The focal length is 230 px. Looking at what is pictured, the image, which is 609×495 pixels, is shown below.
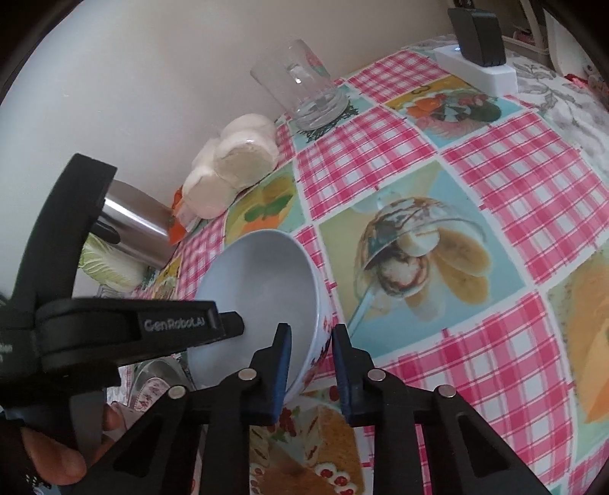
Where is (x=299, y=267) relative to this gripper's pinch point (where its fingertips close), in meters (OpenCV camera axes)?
(-0.006, -0.037, 0.011)

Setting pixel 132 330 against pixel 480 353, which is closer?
pixel 132 330

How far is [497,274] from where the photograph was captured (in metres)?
0.100

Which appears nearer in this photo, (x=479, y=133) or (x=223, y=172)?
(x=479, y=133)

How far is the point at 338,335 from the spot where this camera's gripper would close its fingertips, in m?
0.028

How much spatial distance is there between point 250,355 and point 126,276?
47.6 centimetres

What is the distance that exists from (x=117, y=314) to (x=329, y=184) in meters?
0.191

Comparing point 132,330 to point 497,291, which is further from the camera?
point 497,291

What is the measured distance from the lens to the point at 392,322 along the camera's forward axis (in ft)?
0.423

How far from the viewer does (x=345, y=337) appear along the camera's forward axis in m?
0.102

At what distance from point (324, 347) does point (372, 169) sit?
0.149 m

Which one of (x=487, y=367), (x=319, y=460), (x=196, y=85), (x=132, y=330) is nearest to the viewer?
(x=132, y=330)

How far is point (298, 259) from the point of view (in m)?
0.137

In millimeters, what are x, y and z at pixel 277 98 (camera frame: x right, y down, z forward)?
(-40, -220, 243)

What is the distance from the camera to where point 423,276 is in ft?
0.419

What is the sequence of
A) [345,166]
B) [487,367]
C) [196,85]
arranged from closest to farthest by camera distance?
1. [487,367]
2. [345,166]
3. [196,85]

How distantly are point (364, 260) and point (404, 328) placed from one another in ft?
0.178

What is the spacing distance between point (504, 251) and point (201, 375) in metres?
0.202

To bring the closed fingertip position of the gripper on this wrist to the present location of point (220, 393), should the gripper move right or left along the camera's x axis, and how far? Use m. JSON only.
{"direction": "left", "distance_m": 0.030}

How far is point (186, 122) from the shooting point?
1.173 feet

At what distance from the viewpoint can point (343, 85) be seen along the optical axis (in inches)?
11.22

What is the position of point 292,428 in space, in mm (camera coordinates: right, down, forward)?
(-12, 113, 136)

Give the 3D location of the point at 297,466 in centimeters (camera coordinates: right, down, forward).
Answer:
(-0.8, 13.8, 11.9)

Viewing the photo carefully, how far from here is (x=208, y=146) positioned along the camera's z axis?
296mm

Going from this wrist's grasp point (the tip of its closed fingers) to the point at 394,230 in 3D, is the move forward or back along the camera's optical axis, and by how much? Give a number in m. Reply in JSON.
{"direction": "forward", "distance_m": 0.021}

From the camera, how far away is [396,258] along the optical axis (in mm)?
142

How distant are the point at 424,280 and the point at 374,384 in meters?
0.080
